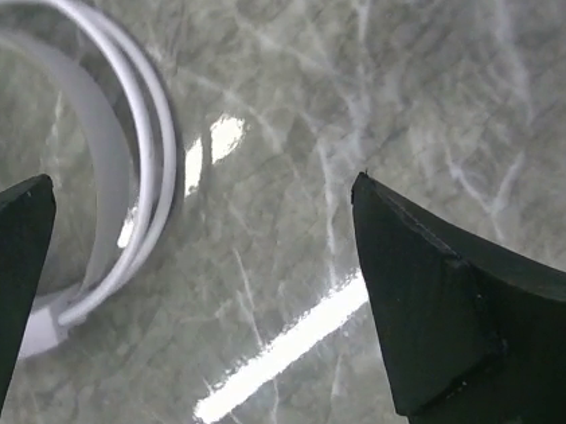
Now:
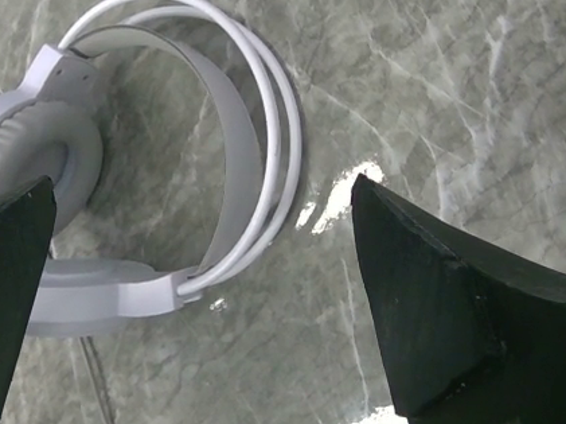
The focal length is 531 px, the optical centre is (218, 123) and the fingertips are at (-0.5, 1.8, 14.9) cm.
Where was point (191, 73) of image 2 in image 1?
[38, 69]
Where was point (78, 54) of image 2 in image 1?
out of view
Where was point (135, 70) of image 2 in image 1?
out of view
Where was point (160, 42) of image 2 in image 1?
out of view
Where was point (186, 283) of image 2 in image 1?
[67, 310]
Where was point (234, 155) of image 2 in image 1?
[101, 157]
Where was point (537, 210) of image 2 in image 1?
[416, 172]
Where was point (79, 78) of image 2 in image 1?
out of view
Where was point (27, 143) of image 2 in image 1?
out of view
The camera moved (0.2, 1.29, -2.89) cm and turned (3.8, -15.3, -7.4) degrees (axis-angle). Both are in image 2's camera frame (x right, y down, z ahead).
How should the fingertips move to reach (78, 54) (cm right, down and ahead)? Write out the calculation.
Match in image 1: out of view, so can't triangulate
Estimated depth: about 34.1 cm
Right of the camera = (x - centre x) * depth / focal length = (78 - 218) * 34.1 / 531 = -9.0 cm
Down from the camera = (y - centre y) * depth / focal length = (54 - 123) * 34.1 / 531 = -4.4 cm
Offset = (right, down, depth) - fingertips = (-9.0, -4.4, 34.1) - (-0.5, 1.8, 14.9) = (-8.5, -6.2, 19.2) cm
Would the fingertips close on that exact spot? no
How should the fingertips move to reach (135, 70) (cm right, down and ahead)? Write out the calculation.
Match in image 1: out of view, so can't triangulate
Estimated depth: about 36.6 cm
Right of the camera = (x - centre x) * depth / focal length = (135 - 218) * 36.6 / 531 = -5.7 cm
Down from the camera = (y - centre y) * depth / focal length = (70 - 123) * 36.6 / 531 = -3.7 cm
Offset = (right, down, depth) - fingertips = (-5.7, -3.7, 36.6) - (-0.5, 1.8, 14.9) = (-5.2, -5.5, 21.7) cm
Would the fingertips close on that exact spot? no
